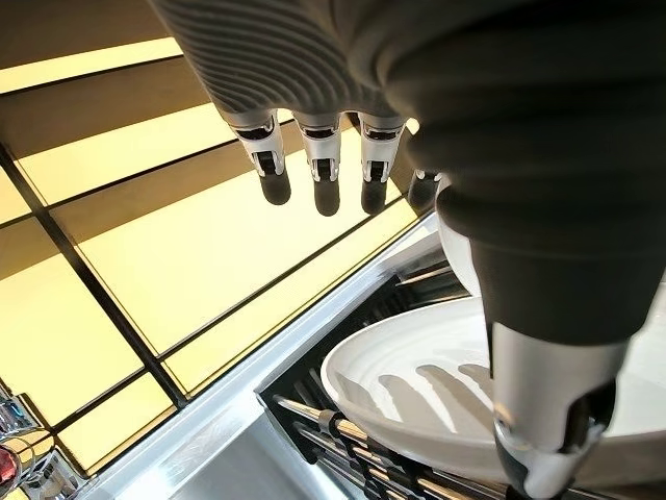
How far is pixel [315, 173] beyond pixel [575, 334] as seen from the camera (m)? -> 0.112 meters
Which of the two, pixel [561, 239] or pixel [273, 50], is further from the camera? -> pixel [273, 50]
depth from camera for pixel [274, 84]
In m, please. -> 0.083 meters
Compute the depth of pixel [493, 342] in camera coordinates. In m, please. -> 0.069 meters
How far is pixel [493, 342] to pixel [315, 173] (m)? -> 0.127 meters
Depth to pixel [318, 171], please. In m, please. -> 0.167 meters
